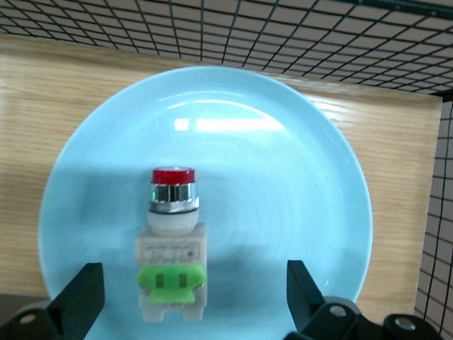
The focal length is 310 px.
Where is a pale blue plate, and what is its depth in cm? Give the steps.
Location: (295, 188)
Opposite edges: (42, 203), (370, 203)
Size in the image = 370 - 42 = 328 px
Physical size ≈ 18.7 cm
Depth = focal length * physical size / size in the image = 310 * 18.7 / 328 = 17.7 cm
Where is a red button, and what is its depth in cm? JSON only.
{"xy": [171, 244], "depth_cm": 16.1}
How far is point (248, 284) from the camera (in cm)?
19.3
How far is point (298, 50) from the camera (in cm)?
16.2
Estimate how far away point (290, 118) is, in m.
0.187
